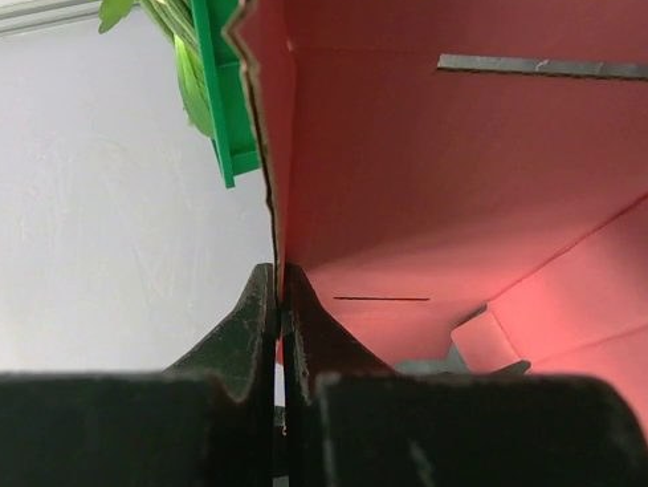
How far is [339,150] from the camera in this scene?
10.5cm

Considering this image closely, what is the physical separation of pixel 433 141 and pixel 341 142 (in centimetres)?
1.8

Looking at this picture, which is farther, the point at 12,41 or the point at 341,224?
the point at 12,41

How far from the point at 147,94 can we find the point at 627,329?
0.74 meters

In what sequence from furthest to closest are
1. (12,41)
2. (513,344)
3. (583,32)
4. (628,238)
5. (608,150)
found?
(12,41) → (513,344) → (628,238) → (608,150) → (583,32)

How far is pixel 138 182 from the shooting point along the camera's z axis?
0.74 meters

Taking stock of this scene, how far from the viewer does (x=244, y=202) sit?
29.88 inches

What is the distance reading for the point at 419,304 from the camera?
0.18 metres

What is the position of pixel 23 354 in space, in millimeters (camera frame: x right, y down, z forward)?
(-417, 154, 693)

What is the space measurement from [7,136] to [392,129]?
2.553 feet

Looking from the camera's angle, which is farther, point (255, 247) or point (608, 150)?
point (255, 247)

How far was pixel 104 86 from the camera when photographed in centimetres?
73.6

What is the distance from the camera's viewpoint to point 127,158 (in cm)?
73.9

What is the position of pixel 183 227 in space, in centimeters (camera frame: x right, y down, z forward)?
(-20.6, -2.4, 74.6)

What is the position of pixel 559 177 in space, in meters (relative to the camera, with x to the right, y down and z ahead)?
(0.051, -0.015, 0.116)

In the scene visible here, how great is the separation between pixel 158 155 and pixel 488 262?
67.4 cm

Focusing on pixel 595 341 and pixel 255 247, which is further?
pixel 255 247

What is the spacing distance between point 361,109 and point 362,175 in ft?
0.06

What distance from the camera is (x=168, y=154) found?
0.75 metres

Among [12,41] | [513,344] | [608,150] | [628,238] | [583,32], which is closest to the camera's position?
[583,32]

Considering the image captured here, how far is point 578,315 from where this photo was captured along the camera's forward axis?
5.82 inches

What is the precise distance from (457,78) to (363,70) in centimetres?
1.6

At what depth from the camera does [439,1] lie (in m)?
0.08
